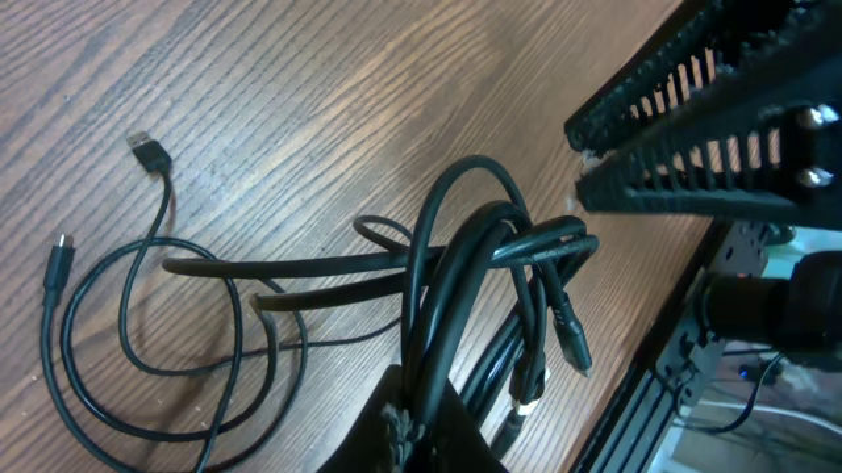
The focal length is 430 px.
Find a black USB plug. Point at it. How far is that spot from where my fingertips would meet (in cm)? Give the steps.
Where the fingertips would meet: pixel (418, 388), depth: about 9.5 cm
Black USB plug: pixel (150, 153), depth: about 26.6 cm
Forward = object depth - fingertip depth = 26.6 - 9.5 = 17.1 cm
Right of the fingertips: about -16.9 cm
Down from the fingertips: about -8.7 cm
Distance = sqrt(forward^2 + right^2 + down^2) = sqrt(17.1^2 + (-16.9)^2 + (-8.7)^2) = 25.6 cm
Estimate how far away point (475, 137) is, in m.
0.363
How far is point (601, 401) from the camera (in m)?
0.402
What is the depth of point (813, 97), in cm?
11.0
